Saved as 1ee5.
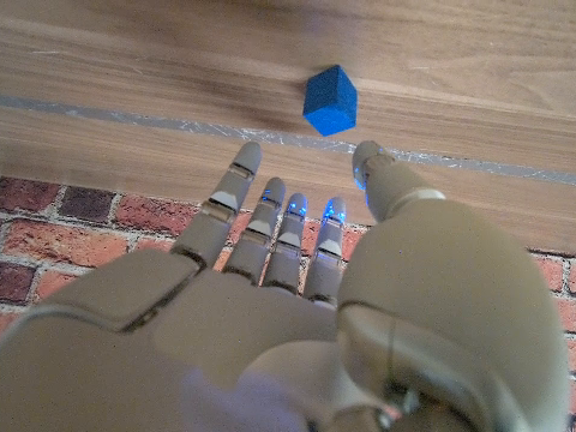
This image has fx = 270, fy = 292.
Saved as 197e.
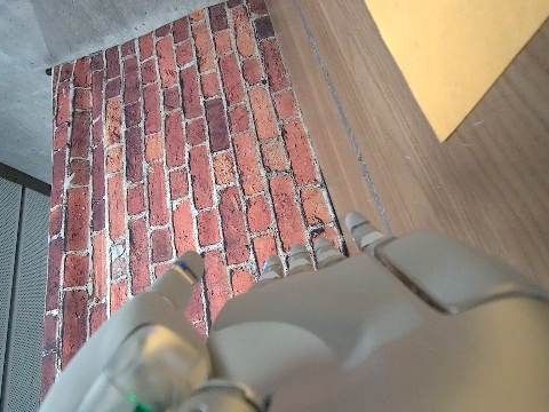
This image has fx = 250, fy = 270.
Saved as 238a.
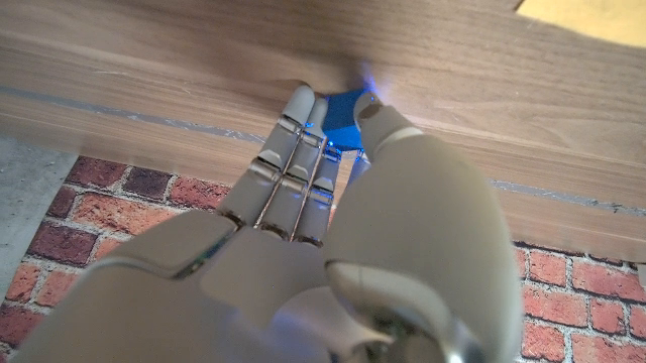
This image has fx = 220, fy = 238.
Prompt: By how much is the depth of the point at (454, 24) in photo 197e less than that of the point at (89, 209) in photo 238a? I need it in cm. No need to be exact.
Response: 30cm

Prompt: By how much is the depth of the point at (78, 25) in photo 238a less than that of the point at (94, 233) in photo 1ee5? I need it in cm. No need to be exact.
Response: 37cm

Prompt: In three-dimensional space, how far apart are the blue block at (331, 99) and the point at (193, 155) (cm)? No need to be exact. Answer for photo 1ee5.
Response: Roughly 20cm

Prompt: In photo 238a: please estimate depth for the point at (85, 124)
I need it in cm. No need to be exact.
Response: Roughly 28cm

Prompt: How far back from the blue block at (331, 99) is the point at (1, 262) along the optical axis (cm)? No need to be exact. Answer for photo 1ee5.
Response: Roughly 32cm

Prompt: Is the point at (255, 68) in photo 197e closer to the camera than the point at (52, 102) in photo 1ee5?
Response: No

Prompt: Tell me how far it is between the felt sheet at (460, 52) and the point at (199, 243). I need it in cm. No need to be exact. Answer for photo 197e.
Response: Roughly 60cm

